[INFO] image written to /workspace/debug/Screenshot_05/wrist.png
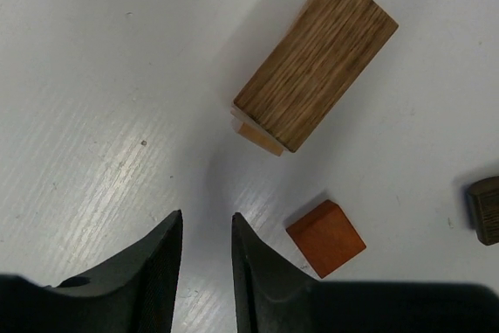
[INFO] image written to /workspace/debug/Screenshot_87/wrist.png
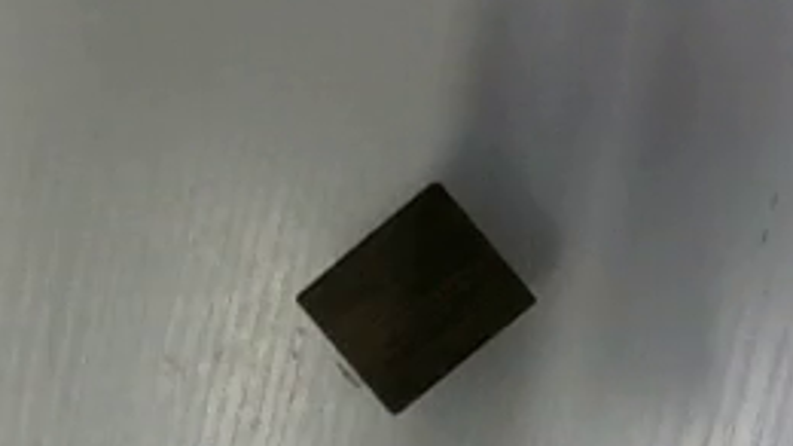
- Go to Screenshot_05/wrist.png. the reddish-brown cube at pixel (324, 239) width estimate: 29 millimeters
